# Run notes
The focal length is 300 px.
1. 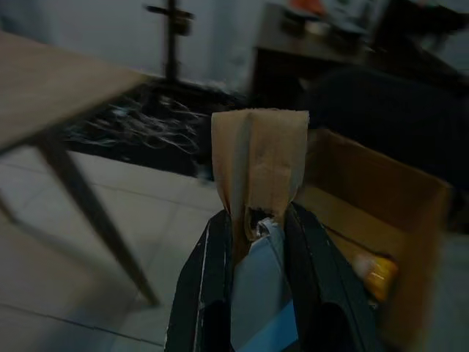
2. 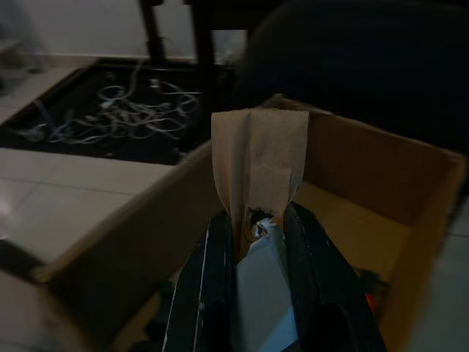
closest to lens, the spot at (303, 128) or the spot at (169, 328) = the spot at (169, 328)
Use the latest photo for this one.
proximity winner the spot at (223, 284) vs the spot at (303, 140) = the spot at (223, 284)
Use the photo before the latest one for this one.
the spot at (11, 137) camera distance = 336 mm
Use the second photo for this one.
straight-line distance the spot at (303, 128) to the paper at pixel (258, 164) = 21 mm
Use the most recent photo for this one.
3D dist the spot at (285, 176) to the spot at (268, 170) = 6 mm
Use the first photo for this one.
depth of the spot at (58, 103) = 408 mm
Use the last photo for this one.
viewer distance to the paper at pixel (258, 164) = 105 mm
